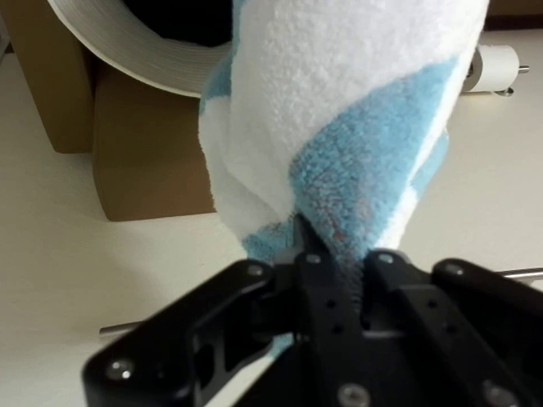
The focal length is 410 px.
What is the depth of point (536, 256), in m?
0.744
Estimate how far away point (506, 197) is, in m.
0.854
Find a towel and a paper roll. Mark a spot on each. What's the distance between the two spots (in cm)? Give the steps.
Towel: at (335, 83), depth ≈ 13.6 cm
Paper roll: at (496, 63), depth ≈ 106.2 cm
Offset across the image ≈ 67.5 cm
Depth offset = 106.2 − 13.6 = 92.6 cm
Straight-line distance = √(offset across the image² + depth offset²) = √(67.5² + 92.6²) = 114.6 cm
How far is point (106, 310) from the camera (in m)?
0.632
